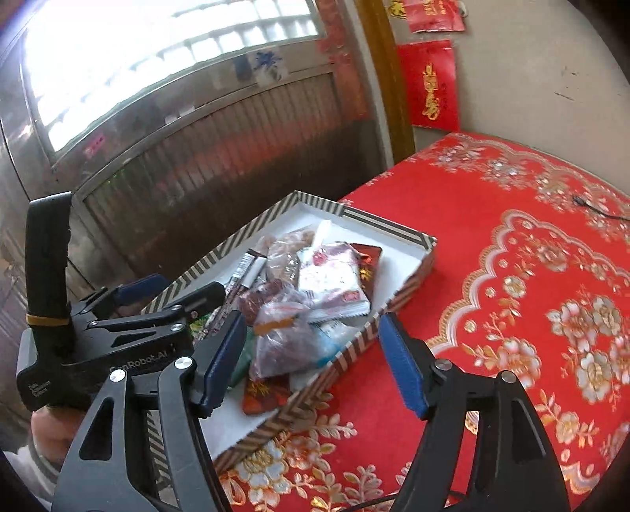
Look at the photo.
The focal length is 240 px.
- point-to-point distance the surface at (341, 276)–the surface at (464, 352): 125 mm
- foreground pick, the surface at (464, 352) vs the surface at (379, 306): the surface at (464, 352)
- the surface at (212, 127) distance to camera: 381 mm
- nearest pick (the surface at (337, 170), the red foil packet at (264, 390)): the red foil packet at (264, 390)
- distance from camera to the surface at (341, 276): 195 mm
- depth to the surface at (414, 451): 120 mm
